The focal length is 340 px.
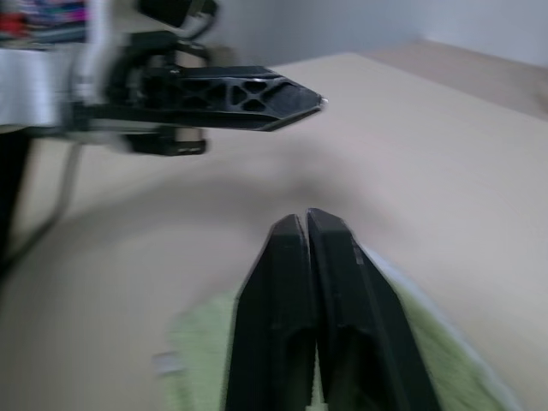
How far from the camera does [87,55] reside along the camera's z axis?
0.554 ft

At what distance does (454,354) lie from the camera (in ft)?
0.582

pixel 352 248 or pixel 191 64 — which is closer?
pixel 352 248

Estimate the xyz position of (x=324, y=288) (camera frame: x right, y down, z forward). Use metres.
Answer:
(0.011, 0.016, 0.065)

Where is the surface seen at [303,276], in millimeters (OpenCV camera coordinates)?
(7, 14, 66)

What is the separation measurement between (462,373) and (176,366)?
0.153 m

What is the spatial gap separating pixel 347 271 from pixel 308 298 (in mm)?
10

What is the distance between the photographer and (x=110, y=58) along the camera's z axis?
0.169 meters

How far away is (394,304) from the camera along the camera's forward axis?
2.55 inches

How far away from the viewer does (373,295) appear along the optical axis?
0.212 ft

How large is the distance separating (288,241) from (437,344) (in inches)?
6.06

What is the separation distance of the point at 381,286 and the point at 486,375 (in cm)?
15.1

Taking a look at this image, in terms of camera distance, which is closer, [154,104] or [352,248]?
[352,248]

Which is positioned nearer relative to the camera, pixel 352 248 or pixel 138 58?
pixel 352 248

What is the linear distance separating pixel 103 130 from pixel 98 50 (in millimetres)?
44

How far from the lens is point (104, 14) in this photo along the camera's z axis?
0.163 metres

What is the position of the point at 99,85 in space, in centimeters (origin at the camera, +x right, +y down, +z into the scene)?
(-8.7, -6.1, 17.1)

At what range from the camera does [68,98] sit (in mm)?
185

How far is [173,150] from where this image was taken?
0.674 ft

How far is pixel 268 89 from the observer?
0.154 m

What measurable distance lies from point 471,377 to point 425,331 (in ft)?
0.095
